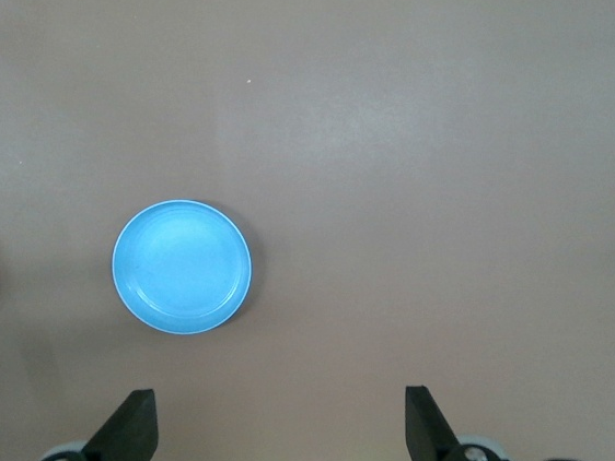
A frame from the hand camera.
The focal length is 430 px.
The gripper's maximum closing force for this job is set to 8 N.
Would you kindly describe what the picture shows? A round blue plate sits on a plain greyish-brown surface, with two dark gripper fingers visible along the bottom edge.
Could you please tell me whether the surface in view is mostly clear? Yes, mostly clear.
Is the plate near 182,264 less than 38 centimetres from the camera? No
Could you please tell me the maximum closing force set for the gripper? 8 N
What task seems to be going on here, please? Possibly approaching a plate to pick it up.
